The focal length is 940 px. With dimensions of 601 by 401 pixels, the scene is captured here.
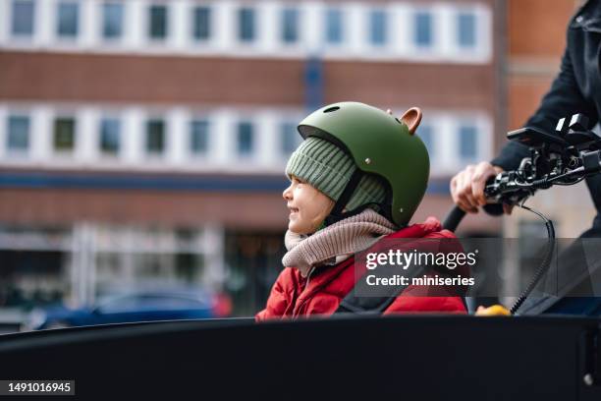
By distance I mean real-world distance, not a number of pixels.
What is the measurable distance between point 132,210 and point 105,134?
7.85ft

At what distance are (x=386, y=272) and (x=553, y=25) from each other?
86.1 feet

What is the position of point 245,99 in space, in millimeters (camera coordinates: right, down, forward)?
(-1550, -2863, 26766)

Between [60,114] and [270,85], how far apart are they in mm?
6011

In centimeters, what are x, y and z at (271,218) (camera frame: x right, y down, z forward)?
(-82, 51, 2652)

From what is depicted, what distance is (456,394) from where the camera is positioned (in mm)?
1425

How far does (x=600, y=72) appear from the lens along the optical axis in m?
2.50

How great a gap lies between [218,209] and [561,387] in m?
25.1

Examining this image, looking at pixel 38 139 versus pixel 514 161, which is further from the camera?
pixel 38 139

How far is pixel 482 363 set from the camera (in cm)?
142

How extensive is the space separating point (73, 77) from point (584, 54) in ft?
82.8

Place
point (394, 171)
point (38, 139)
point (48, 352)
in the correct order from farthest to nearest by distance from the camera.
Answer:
1. point (38, 139)
2. point (394, 171)
3. point (48, 352)

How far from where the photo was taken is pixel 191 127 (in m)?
26.7

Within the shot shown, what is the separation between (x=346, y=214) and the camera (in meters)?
2.32

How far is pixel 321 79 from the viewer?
26.8 metres

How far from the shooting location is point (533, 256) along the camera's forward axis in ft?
6.87

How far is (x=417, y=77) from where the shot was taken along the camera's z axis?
27078 mm

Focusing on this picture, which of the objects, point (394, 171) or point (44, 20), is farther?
point (44, 20)

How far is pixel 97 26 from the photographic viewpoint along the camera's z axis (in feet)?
88.8

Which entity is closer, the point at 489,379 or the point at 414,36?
the point at 489,379

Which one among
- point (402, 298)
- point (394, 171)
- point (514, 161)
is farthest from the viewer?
point (514, 161)

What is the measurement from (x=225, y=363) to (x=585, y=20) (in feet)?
5.40

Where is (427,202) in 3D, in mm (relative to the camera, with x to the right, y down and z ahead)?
(3598, 69, 26625)
